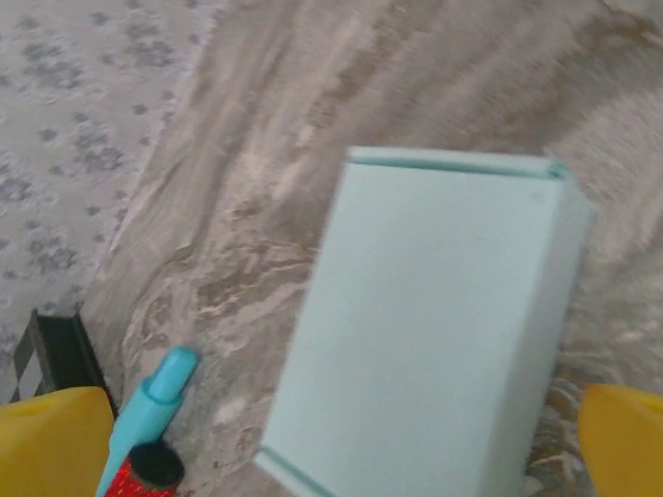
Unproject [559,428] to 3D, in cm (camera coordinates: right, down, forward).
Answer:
(8.8, 7.0, 18.0)

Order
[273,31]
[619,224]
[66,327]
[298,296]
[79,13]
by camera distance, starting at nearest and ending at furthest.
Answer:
[619,224], [298,296], [273,31], [79,13], [66,327]

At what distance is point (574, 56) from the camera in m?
0.209

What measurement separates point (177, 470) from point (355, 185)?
0.232 meters

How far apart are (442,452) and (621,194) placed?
122 millimetres

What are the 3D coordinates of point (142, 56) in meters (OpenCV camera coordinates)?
(-0.181, -0.184, 0.442)

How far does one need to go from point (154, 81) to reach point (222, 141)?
5.47 inches

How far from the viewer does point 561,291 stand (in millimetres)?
177

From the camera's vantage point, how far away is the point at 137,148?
18.80 inches

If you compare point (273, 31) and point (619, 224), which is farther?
point (273, 31)

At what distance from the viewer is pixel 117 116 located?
1.486ft

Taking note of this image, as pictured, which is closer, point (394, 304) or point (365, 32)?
point (394, 304)

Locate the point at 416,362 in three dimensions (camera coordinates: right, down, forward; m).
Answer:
(0.032, 0.043, 0.177)

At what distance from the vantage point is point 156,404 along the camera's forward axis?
0.315 m

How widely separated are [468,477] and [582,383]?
6.1cm

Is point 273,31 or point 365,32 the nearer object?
point 365,32

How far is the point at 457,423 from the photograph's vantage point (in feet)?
0.532

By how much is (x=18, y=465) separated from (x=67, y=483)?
0.015m

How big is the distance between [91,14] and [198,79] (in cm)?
10.2

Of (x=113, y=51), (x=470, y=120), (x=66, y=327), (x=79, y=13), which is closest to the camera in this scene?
(x=470, y=120)

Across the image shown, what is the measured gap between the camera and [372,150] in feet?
0.719

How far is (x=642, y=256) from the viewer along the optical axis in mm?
175

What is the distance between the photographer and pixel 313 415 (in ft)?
0.666
